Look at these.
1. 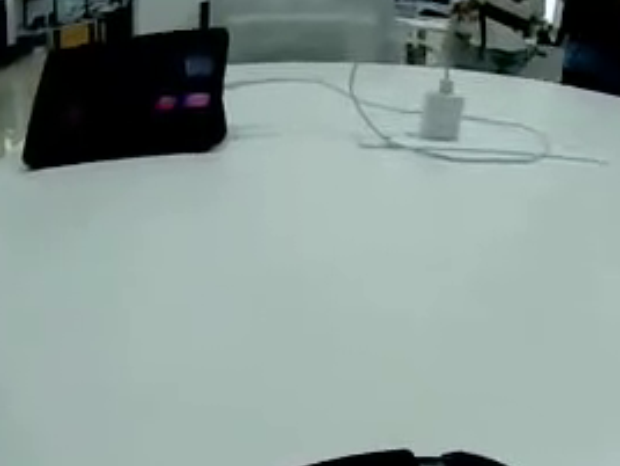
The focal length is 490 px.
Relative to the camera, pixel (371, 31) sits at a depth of 113.0 centimetres.
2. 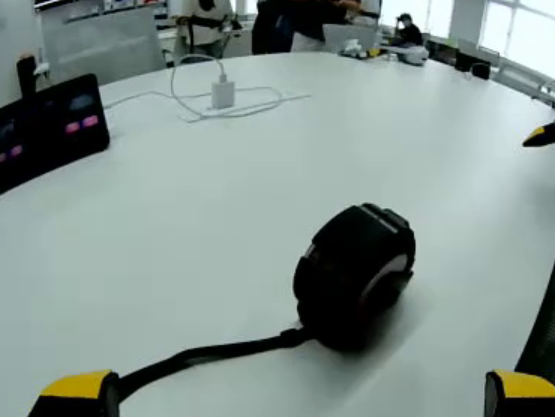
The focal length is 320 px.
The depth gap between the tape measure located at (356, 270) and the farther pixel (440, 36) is 448.1 centimetres.
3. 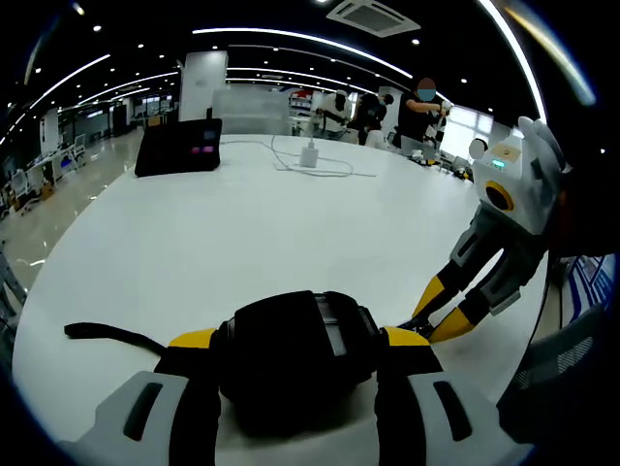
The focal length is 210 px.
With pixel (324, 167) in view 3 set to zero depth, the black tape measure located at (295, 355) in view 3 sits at -50.0 centimetres.
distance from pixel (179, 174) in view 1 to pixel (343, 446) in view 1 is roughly 32.3 centimetres
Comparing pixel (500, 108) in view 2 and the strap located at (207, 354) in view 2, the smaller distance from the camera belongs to the strap located at (207, 354) in view 2.
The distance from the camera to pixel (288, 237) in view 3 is 26.5 centimetres.
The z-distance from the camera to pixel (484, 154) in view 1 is 51.1 centimetres.
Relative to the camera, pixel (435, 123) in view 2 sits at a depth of 61.4 centimetres.
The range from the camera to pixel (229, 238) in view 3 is 24.4 centimetres.
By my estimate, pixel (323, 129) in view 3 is 242.4 centimetres from the camera.
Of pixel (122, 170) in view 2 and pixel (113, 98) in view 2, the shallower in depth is pixel (122, 170) in view 2.
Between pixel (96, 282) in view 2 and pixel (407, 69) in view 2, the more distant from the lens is pixel (407, 69) in view 2.
